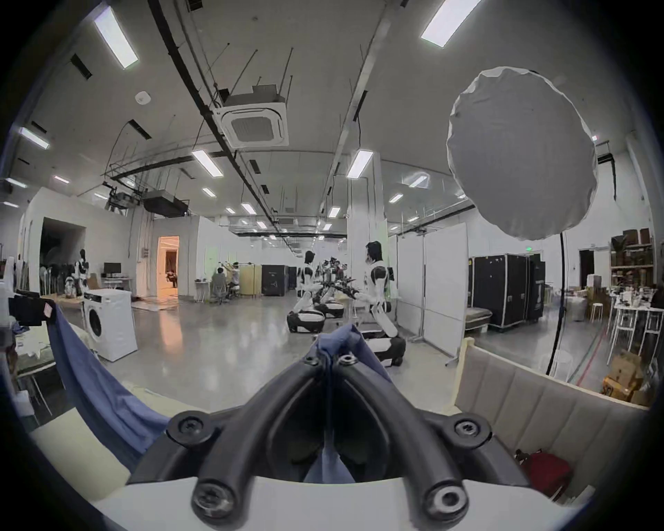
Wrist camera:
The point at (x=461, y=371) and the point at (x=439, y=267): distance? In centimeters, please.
208.4 centimeters.

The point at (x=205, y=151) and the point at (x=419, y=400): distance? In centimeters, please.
498.3 centimeters.

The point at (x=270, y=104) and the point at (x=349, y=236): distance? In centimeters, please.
446.1 centimeters.

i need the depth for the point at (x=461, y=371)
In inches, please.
30.4 inches.

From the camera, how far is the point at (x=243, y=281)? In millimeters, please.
7333 millimeters.

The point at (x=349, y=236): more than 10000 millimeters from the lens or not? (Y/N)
N.

